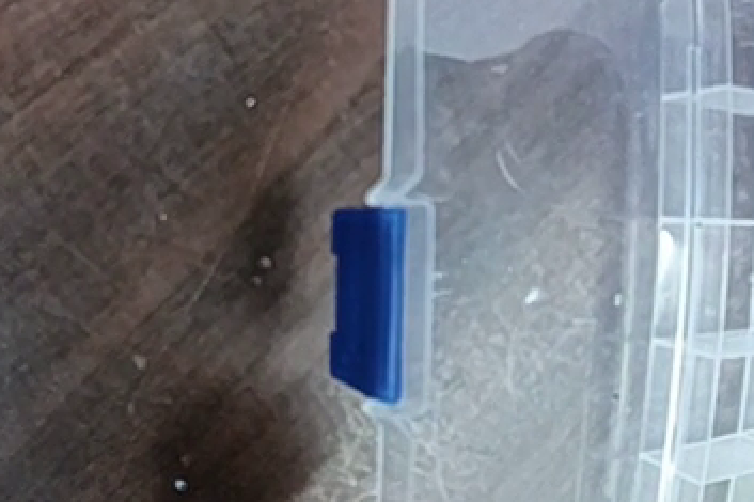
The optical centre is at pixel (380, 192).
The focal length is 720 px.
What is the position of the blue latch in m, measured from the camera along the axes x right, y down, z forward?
(-0.001, 0.006, 0.091)
